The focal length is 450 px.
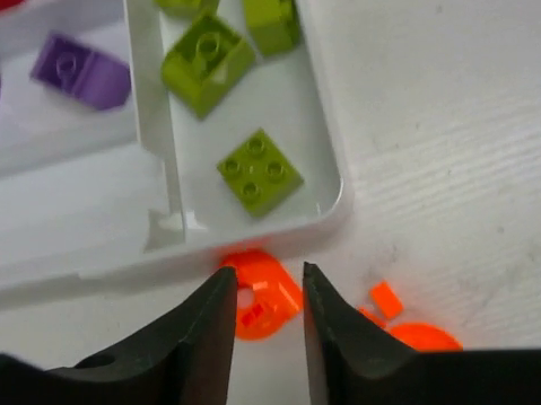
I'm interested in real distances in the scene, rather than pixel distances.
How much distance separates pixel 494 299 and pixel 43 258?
0.252m

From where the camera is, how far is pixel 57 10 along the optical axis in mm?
271

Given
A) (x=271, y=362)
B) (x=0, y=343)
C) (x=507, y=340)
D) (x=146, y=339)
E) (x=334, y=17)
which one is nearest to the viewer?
(x=146, y=339)

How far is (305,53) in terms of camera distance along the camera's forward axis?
24.9 centimetres

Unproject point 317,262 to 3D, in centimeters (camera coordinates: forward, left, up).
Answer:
(23.1, -2.5, -3.1)

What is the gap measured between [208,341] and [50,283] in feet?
0.660

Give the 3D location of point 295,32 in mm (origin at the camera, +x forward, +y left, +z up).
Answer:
(243, -14, 92)

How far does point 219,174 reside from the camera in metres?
0.251

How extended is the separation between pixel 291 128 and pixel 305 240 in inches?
2.44

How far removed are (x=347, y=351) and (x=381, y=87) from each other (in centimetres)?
18.9

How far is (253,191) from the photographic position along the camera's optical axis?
22.4cm

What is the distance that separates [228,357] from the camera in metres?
0.123

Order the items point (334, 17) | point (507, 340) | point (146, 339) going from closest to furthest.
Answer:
point (146, 339) < point (507, 340) < point (334, 17)

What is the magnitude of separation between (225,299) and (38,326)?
0.204 meters

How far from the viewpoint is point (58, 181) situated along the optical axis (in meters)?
0.277

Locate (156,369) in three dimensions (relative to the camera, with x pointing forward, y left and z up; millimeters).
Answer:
(66, 17, -25)

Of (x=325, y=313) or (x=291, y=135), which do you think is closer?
(x=325, y=313)

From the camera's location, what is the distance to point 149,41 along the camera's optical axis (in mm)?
256

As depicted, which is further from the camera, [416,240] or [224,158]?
[224,158]

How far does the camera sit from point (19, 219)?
281 mm

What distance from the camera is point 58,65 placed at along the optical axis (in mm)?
263

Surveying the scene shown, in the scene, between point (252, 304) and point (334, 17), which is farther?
point (334, 17)

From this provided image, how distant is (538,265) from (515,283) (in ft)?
0.044
